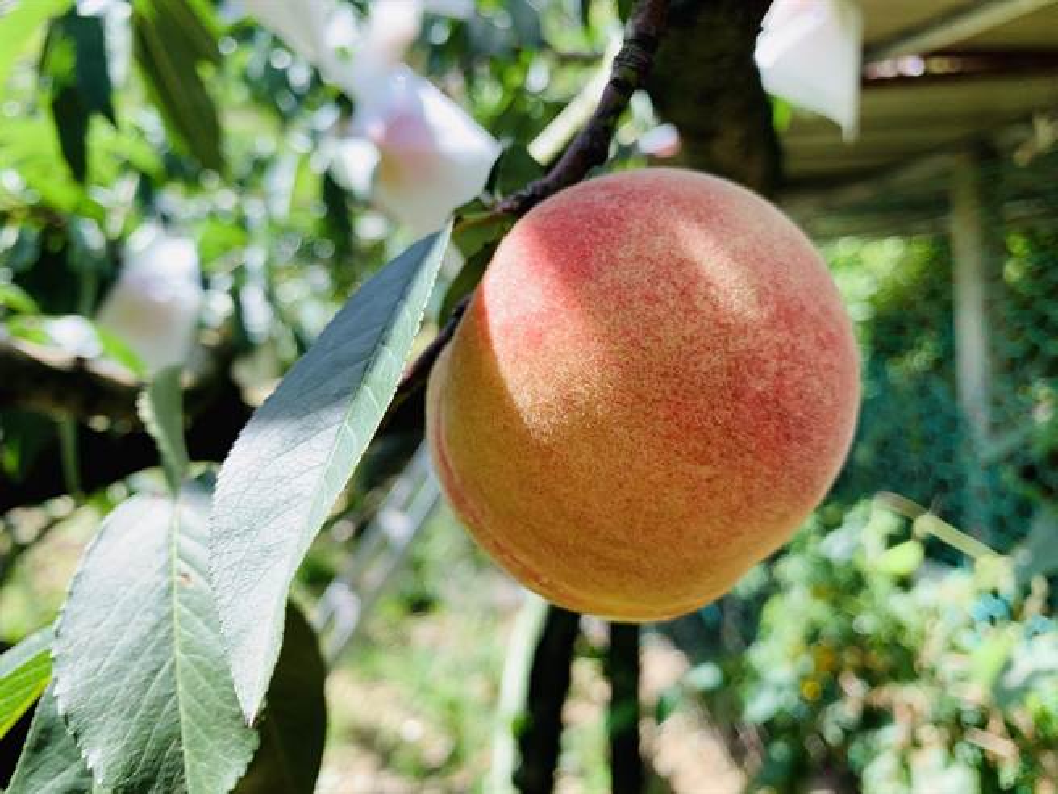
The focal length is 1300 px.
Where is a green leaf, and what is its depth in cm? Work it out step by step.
Pixel: (307, 457)
Edges: (239, 699), (433, 234)
Span in pixels = √((433 - 239)² + (699 - 234)²) = 504 px
Physical span ≈ 8.4 cm
Depth = focal length · physical span / span in pixels = 1300 · 8.4 / 504 = 21.7 cm
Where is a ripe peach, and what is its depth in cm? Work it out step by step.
Pixel: (644, 394)
Edges: (537, 591), (753, 194)
Span in pixels = √((753 - 537)² + (591 - 194)²) = 452 px
Physical span ≈ 8.2 cm
Depth = focal length · physical span / span in pixels = 1300 · 8.2 / 452 = 23.6 cm
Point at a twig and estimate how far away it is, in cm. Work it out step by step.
Pixel: (426, 360)
Edges: (383, 428), (470, 296)
Span in pixels = √((470 - 383)² + (428 - 296)²) = 158 px
Physical span ≈ 3.3 cm
Depth = focal length · physical span / span in pixels = 1300 · 3.3 / 158 = 27.2 cm
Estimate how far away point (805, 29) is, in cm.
32.7
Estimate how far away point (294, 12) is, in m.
0.353
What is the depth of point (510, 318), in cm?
23.7
